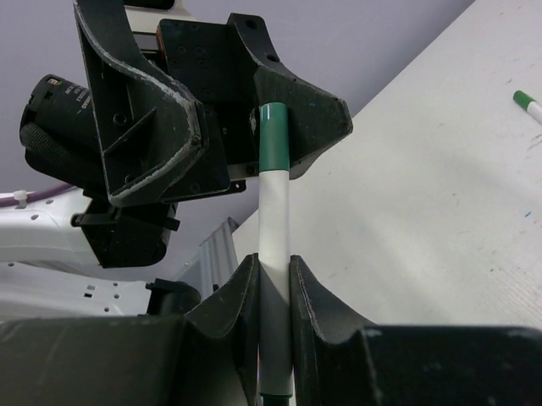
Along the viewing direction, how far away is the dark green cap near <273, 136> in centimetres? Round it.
14 centimeters
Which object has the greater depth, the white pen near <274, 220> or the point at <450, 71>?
the point at <450, 71>
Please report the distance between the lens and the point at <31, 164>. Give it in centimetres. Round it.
24 centimeters
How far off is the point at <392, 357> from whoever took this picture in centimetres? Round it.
3 centimeters
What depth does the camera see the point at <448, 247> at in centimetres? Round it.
35 centimeters
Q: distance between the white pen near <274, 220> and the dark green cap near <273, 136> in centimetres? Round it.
4 centimeters
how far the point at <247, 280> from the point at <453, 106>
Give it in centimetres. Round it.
46 centimeters
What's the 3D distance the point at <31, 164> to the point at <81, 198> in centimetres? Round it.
6 centimeters
